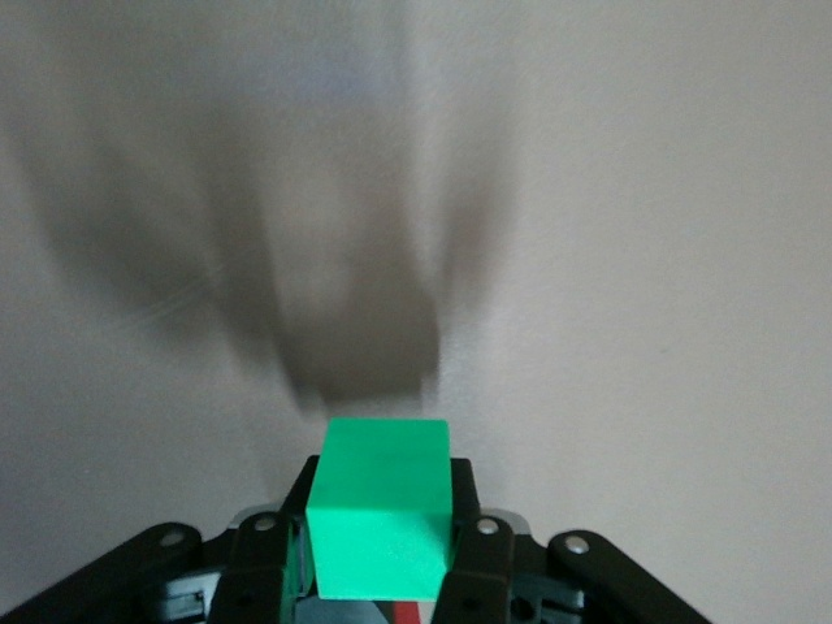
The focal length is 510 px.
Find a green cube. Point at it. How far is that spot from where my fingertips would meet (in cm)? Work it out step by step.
Where the fingertips would meet: at (388, 508), depth ≈ 16.4 cm
Green cube: at (382, 503), depth ≈ 11.8 cm
Forward = object depth - fingertip depth = 11.8 - 16.4 = -4.6 cm
Right of the fingertips ≈ 0.2 cm
Down from the fingertips ≈ -1.8 cm
Distance = √(forward² + right² + down²) = √((-4.6)² + 0.2² + (-1.8)²) = 4.9 cm
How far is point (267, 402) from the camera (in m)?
0.180
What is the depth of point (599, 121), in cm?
14.8
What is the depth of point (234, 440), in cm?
18.5
